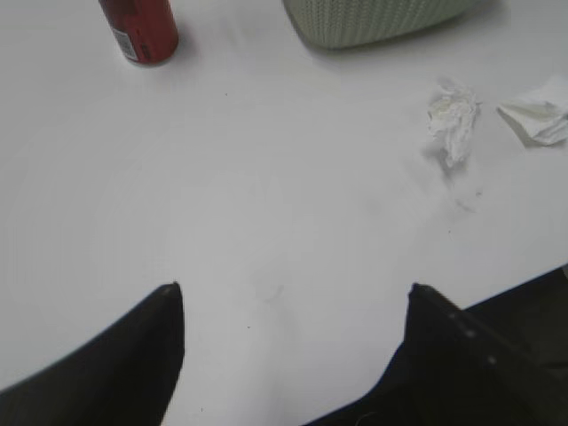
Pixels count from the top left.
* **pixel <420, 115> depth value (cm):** 38
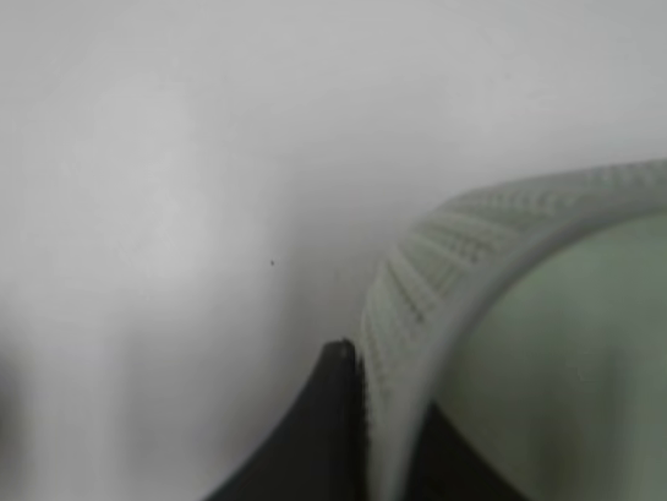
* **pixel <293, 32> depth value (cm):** 18
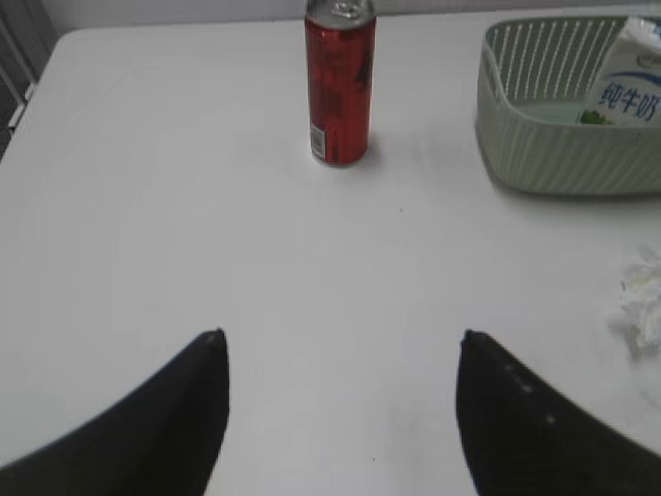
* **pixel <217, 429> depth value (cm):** 11
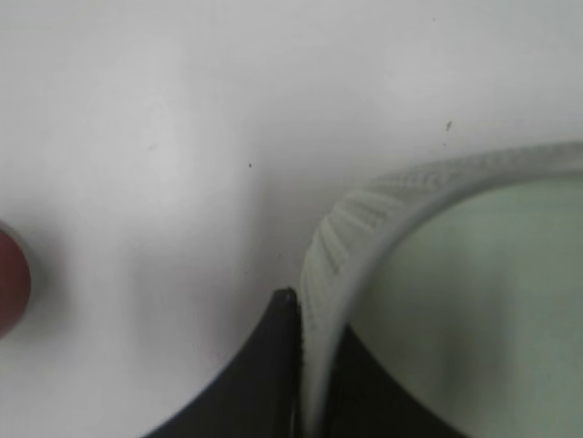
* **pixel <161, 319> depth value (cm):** 21
